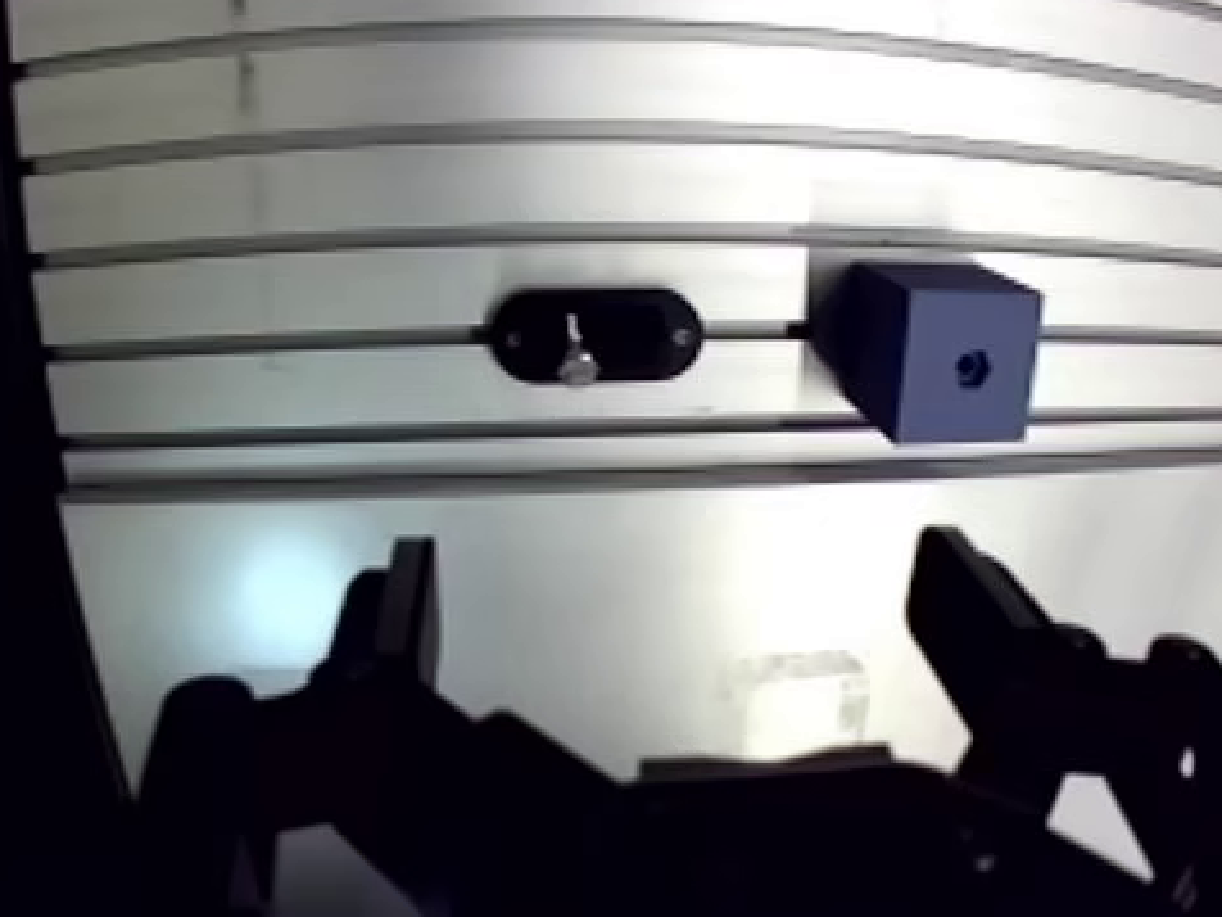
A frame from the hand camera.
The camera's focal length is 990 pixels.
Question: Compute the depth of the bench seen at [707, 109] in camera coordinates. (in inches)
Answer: Approximately 17.6in

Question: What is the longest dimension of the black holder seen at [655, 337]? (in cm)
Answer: Approximately 11.1cm

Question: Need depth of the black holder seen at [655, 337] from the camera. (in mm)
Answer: Approximately 473mm

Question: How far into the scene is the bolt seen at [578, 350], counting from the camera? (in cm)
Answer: Approximately 44.5cm

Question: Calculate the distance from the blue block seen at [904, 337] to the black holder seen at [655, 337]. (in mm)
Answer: Approximately 120mm

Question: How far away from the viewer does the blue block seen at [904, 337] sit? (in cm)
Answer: Approximately 42.2cm

